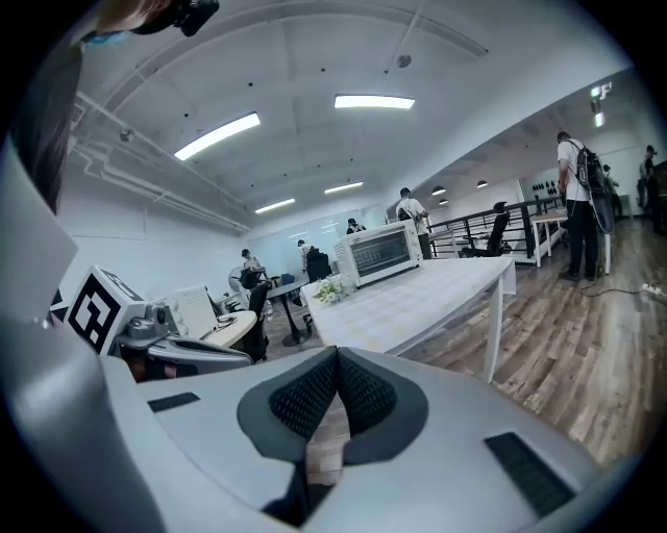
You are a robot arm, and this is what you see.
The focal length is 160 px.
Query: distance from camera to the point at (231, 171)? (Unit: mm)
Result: That's 3328 mm.
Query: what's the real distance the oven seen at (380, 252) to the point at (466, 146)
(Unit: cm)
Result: 341.0 cm
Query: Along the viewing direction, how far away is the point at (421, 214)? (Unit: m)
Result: It's about 2.425 m away.
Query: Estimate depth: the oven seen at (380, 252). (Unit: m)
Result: Around 0.813 m.
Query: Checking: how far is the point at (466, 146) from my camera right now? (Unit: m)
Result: About 2.066 m.
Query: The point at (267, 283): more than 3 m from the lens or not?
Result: nope
